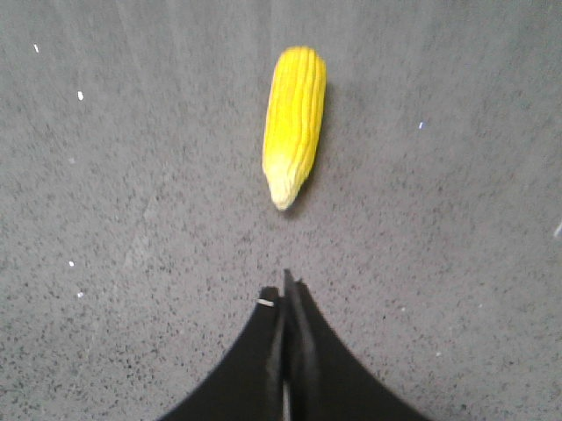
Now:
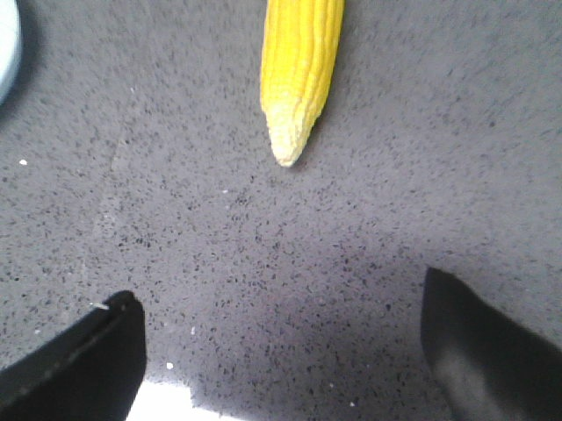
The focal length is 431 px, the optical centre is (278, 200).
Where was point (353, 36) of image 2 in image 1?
[331, 131]
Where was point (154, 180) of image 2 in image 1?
[176, 225]
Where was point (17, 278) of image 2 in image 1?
[58, 296]
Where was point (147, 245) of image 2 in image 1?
[169, 271]
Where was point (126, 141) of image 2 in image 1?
[157, 198]
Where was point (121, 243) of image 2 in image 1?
[147, 270]
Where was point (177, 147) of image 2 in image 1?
[196, 202]
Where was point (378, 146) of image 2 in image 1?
[353, 203]
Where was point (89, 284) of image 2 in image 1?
[118, 300]
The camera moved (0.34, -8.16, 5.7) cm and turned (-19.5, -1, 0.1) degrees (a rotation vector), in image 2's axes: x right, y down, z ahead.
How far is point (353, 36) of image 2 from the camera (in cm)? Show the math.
Same point in image 1: (331, 131)
Lens distortion: small
Corrected for the turn = (331, 131) rotated by (19.5, 1, -0.1) degrees = (346, -35)
Shift in y = -35 - 36 = -71 px
Pixels from centre = -35 - 200 = -235 px
Depth = (focal length · move down - pixels from centre · move ahead) / shift = (431 · (-8.16) - (-235) · 5.7) / (-71) = (-3516.96 - (-1339.5)) / (-71) = -2177.46 / (-71) = 30.7 cm
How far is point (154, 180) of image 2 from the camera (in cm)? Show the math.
Same point in image 1: (176, 225)
Lens distortion: small
Corrected for the turn = (176, 225) rotated by (19.5, 1, -0.1) degrees = (180, 75)
Shift in y = 75 - 180 = -105 px
Pixels from centre = 75 - 200 = -125 px
Depth = (focal length · move down - pixels from centre · move ahead) / shift = (431 · (-8.16) - (-125) · 5.7) / (-105) = (-3516.96 - (-712.5)) / (-105) = -2804.46 / (-105) = 26.7 cm
